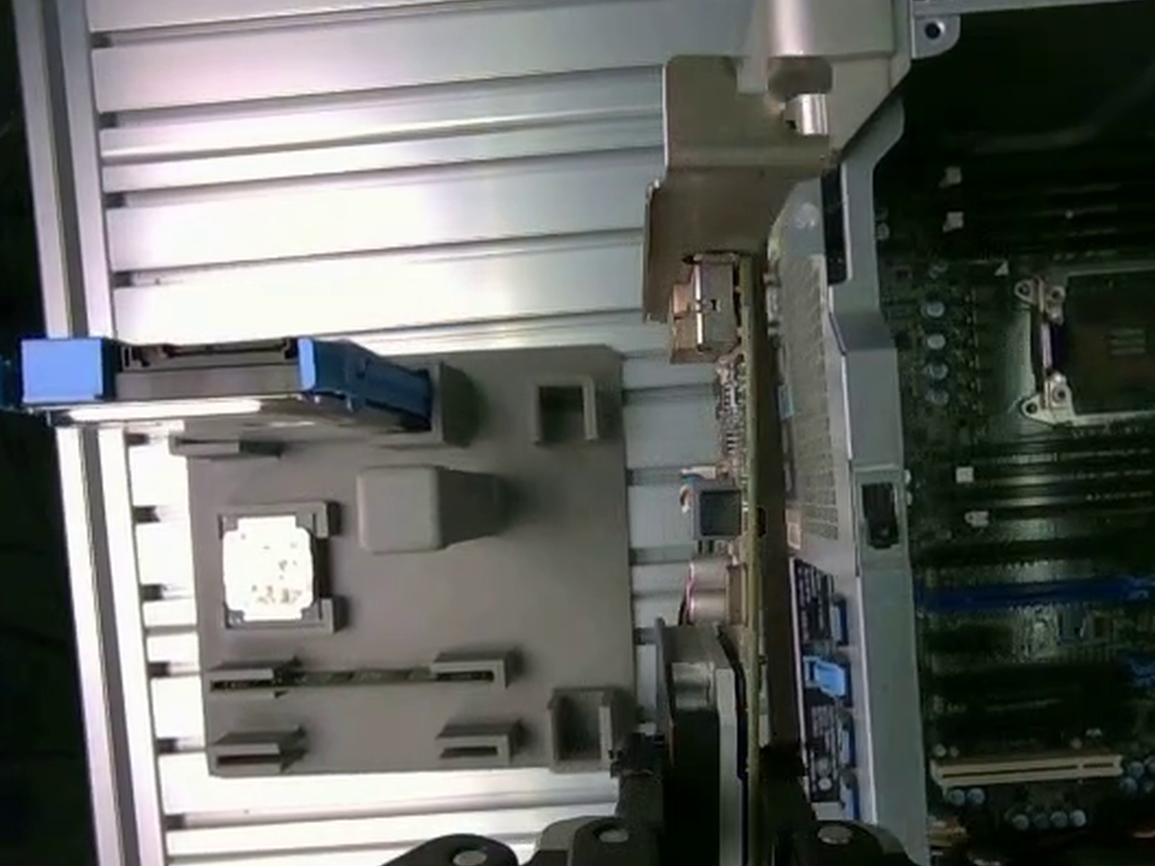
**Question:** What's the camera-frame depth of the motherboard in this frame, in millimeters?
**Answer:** 405 millimetres

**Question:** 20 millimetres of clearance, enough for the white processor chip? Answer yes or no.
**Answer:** no

